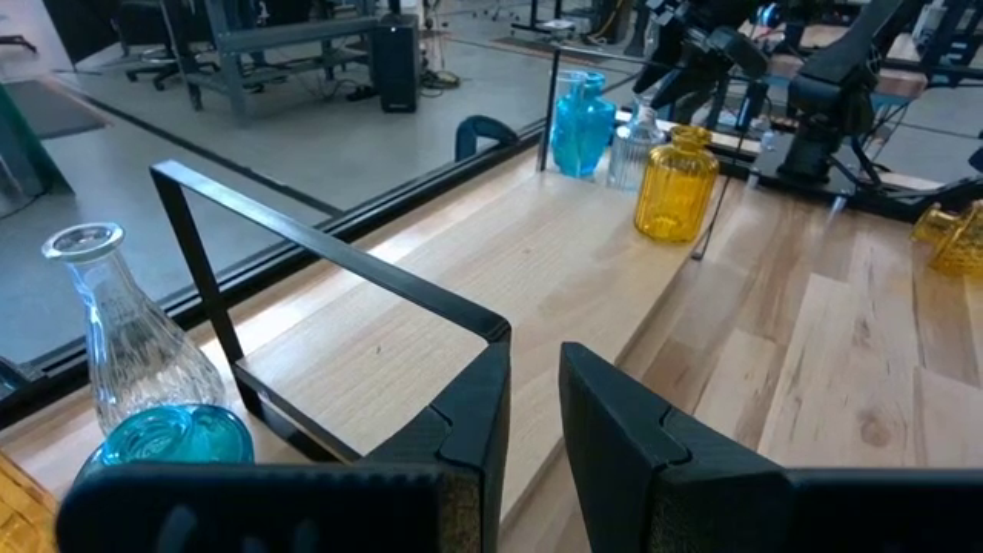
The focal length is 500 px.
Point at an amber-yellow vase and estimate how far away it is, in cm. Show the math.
Location: (684, 168)
Endpoints: (663, 239), (693, 128)
Size in pixels = sqrt((693 - 663)**2 + (239 - 128)**2) = 115 px
Real size ~ 10.1 cm
Distance from the camera = focal length * real size / size in pixels = 500 * 10.1 / 115 = 43.9 cm
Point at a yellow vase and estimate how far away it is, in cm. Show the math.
Location: (949, 231)
Endpoints: (947, 212), (947, 274)
Size in pixels = 274 - 212 = 62 px
Real size ~ 6.5 cm
Distance from the camera = focal length * real size / size in pixels = 500 * 6.5 / 62 = 52.4 cm
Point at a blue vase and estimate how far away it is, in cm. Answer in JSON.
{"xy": [585, 112], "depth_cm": 63.2}
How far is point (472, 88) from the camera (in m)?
4.26
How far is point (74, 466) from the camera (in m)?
0.30
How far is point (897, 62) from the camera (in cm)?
142.9
